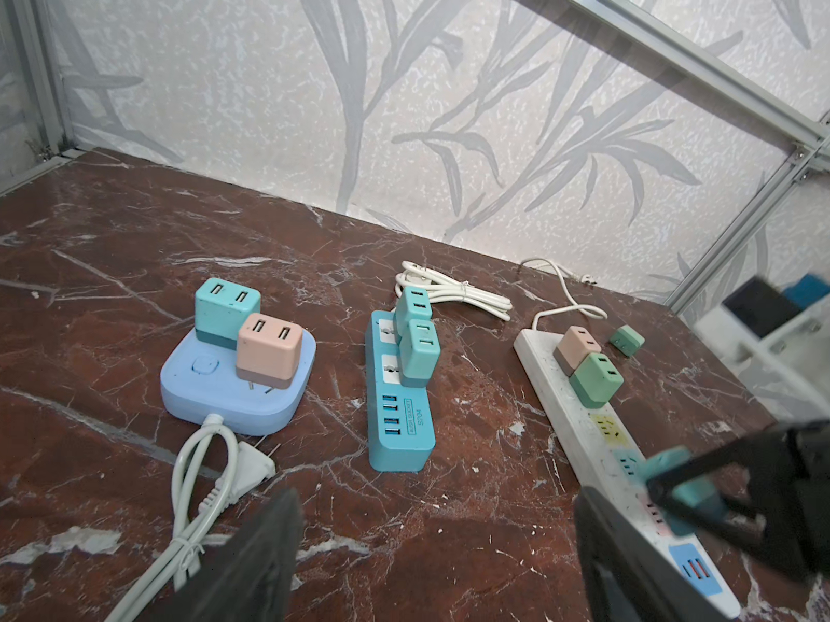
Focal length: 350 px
- From which side of the photo should a sideways-moving cover start so that the pink charger seen at (x=270, y=350) stays visible longer than the teal power strip seen at (x=398, y=435), left or right?
- right
- If a robot used the teal charger seen at (x=225, y=312)'s position as its estimate of where the teal power strip seen at (x=398, y=435) is, which way would that estimate be off in the image, right or left?
- left
- Which side should I shove the pink charger seen at (x=270, y=350) from, right or left, so it slides out of the frame across the closer side edge?
- right
